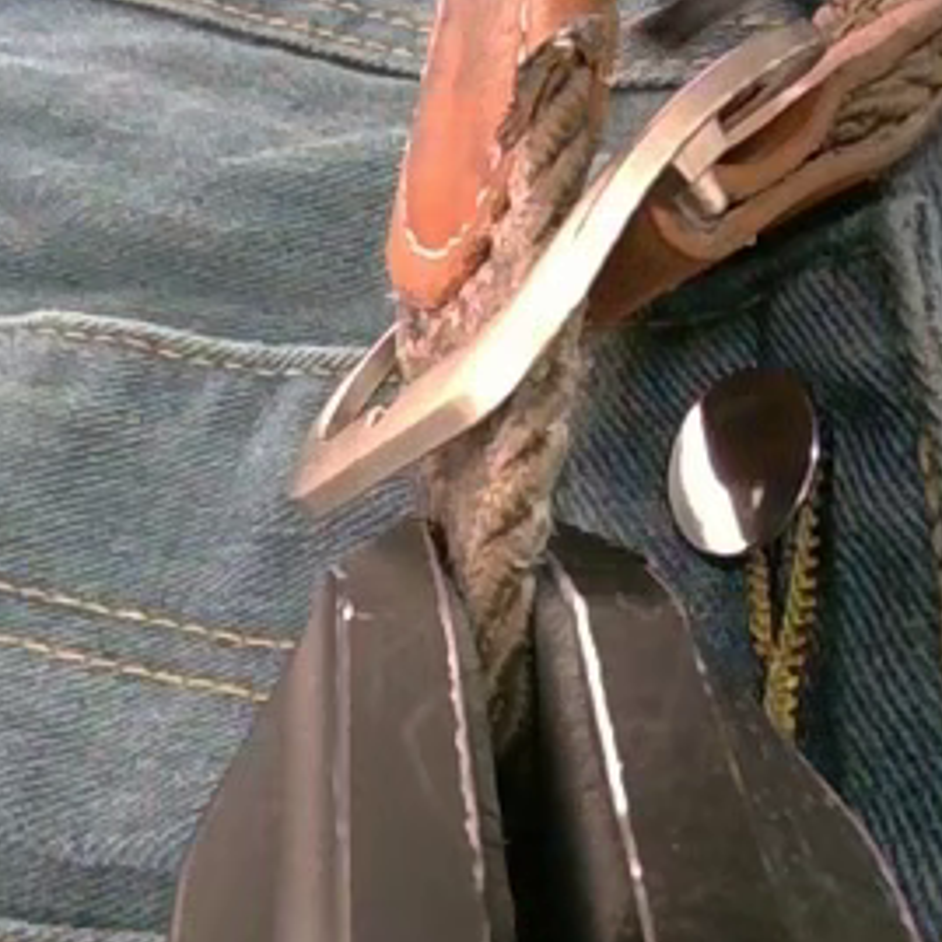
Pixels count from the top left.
**Question:** How far into the scene is the braided belt near 509,463, counting from the camera? Roughly is fine.
**Answer:** 8 cm

**Question:** Compute the depth of the buckle near 562,285 in camera coordinates. Roughly is fine.
**Answer:** 9 cm

**Question:** How far apart are the braided belt near 509,463 and the buckle near 562,285 in real space, point to point? Roughly is fine.
**Answer:** 1 cm

**Question:** please estimate depth for the round metal button near 740,463
Roughly is fine.
**Answer:** 12 cm

